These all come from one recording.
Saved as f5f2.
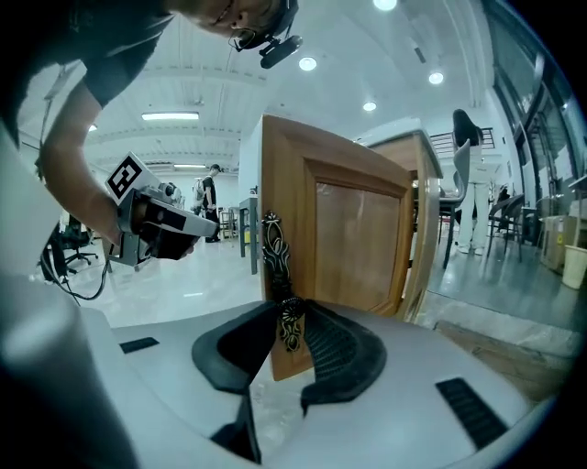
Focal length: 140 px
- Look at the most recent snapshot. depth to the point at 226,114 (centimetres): 220
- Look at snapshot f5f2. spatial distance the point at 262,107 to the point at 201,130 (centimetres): 174
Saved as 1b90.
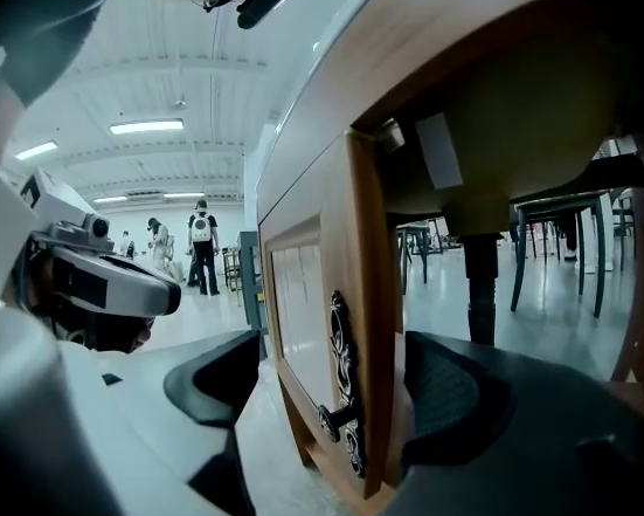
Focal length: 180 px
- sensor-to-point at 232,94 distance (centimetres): 175
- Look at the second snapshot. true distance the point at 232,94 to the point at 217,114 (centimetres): 49
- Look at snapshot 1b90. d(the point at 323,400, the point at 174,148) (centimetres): 428
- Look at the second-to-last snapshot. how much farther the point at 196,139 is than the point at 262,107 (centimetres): 87
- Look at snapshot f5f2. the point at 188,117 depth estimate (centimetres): 200
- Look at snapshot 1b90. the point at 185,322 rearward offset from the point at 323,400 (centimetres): 149
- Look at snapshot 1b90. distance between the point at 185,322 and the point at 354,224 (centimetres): 232
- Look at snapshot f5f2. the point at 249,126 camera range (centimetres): 252
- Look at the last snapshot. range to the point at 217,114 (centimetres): 205
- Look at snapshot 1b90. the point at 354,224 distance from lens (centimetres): 7
